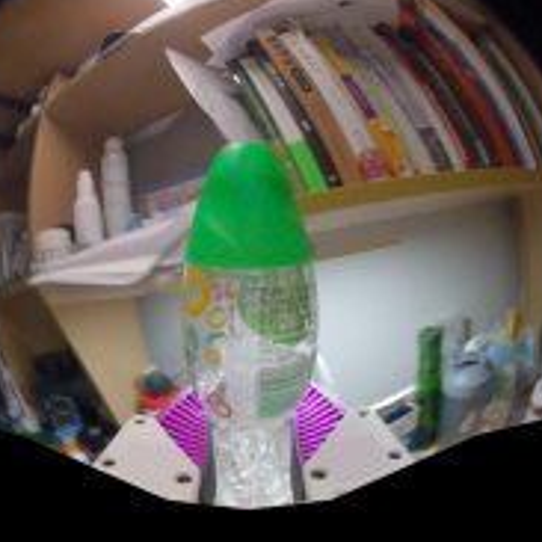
What is the distance between pixel (81, 348) and pixel (359, 69), measured point to point?
(A) 60.1 centimetres
(B) 265.8 centimetres
(C) 126.4 centimetres
(A) 60.1 centimetres
depth of pixel (359, 69)
(A) 13.1 centimetres
(B) 7.8 centimetres
(C) 4.7 centimetres
(D) 21.9 centimetres
(D) 21.9 centimetres
Work out how far pixel (39, 345) is from the camera's viewpoint.
(A) 50.5 centimetres
(B) 98.8 centimetres
(A) 50.5 centimetres
Tell me how far into the scene pixel (312, 63) sits, measured from the camera.
(A) 21.7 centimetres
(B) 43.5 centimetres
(C) 87.5 centimetres
(A) 21.7 centimetres
what depth is pixel (81, 348) at
(A) 18.8 centimetres
(B) 9.9 centimetres
(C) 35.7 centimetres
(C) 35.7 centimetres
